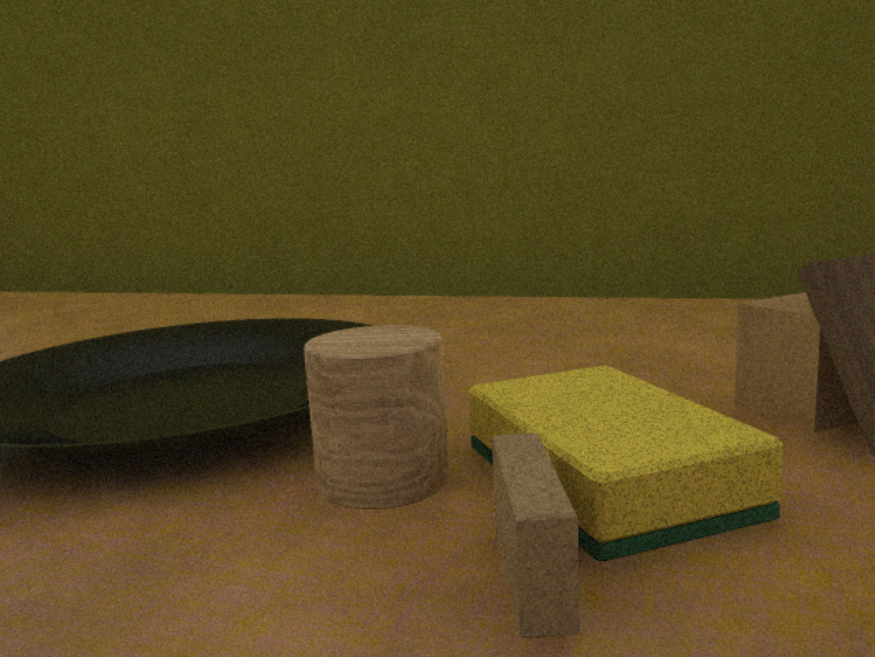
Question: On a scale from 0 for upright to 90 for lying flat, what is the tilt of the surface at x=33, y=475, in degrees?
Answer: 90

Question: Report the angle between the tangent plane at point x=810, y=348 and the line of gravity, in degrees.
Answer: 0

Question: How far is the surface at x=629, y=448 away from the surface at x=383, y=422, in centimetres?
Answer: 9

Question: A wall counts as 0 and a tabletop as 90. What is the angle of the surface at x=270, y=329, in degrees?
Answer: 67

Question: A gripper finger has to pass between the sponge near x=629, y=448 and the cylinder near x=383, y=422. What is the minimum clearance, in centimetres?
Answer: 2

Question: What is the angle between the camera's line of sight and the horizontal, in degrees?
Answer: 12

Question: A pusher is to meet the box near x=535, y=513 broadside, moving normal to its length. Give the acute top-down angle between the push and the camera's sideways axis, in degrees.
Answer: 1

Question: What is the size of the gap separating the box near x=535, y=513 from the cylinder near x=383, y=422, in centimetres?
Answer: 4

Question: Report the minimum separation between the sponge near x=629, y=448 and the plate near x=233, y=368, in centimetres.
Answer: 5

